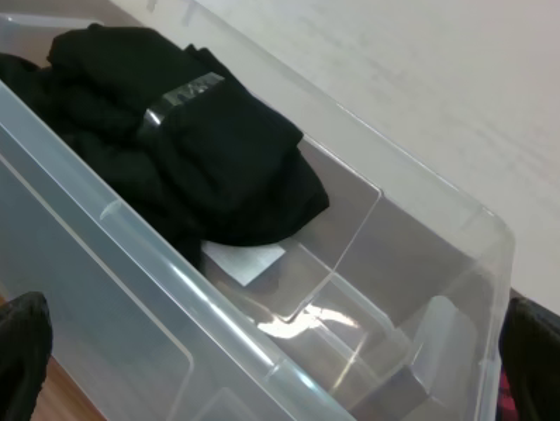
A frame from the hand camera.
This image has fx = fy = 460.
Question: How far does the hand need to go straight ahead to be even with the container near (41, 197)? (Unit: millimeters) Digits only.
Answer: 99

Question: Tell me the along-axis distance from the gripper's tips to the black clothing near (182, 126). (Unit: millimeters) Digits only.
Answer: 224

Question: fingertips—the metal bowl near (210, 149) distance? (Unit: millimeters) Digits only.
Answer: No metal bowl in this image.

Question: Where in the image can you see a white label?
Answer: (244, 261)

